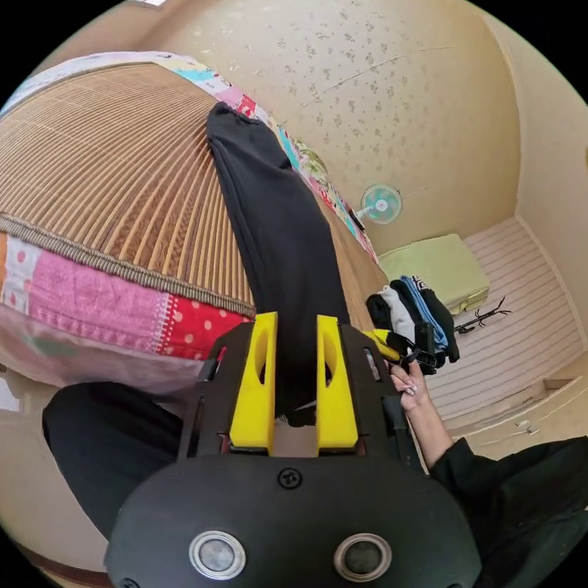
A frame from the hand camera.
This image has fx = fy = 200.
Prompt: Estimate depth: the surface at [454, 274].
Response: About 1762 millimeters.

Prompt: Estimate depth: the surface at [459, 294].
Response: About 1668 millimeters.

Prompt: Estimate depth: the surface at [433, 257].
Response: About 1932 millimeters.

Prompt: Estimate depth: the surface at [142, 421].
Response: About 168 millimeters.

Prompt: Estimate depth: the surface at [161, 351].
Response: About 151 millimeters.

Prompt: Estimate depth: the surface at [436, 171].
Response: About 1384 millimeters.

